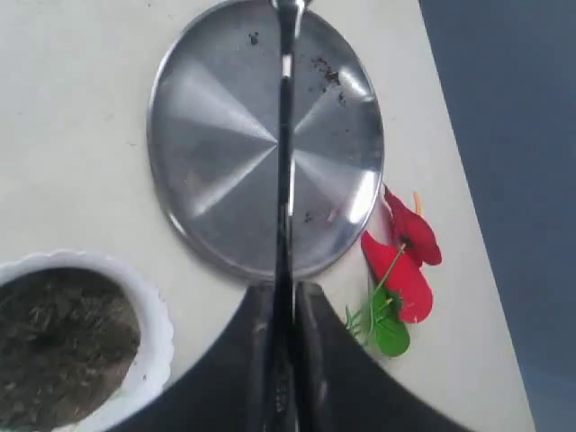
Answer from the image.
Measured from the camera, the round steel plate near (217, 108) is 14.6 in away.
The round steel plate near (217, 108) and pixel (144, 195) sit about 3.7 in from each other.
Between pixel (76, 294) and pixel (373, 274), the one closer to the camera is pixel (76, 294).
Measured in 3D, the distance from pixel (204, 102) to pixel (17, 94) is 5.2 in.
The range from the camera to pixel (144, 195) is 13.2 in.
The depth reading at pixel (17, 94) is 11.3 in.
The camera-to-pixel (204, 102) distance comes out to 14.3 in.
